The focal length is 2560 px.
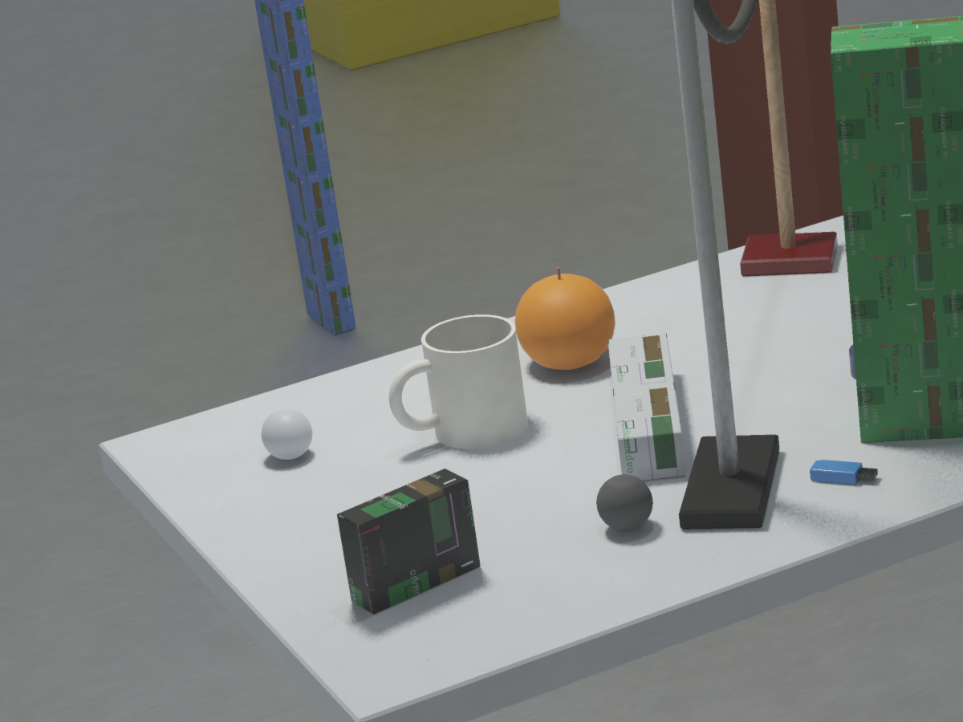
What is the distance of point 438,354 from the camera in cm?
193.5

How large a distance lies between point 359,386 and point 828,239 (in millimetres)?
440

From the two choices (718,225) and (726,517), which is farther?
(718,225)

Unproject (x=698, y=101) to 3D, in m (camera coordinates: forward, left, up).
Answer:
(1.717, -0.146, 0.174)

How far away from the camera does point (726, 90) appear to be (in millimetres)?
3484

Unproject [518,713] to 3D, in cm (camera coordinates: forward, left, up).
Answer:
(275.3, -3.9, -38.0)

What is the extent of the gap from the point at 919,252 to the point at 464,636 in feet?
1.414

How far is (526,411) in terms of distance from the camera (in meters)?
1.980

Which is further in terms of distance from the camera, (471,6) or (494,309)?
(471,6)

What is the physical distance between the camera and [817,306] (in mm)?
2129

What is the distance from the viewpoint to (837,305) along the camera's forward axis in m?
2.125

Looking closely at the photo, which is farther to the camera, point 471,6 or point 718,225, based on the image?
point 471,6

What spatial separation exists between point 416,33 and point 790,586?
349.6 cm

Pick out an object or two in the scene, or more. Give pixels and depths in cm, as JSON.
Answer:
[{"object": "box", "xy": [646, 407], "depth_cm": 189.9}, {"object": "mug", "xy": [468, 383], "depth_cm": 193.5}]

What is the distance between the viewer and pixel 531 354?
2.054m

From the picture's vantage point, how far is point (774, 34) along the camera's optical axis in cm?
214.0

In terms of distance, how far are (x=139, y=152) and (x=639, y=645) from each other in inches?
126.78

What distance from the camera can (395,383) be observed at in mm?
1938
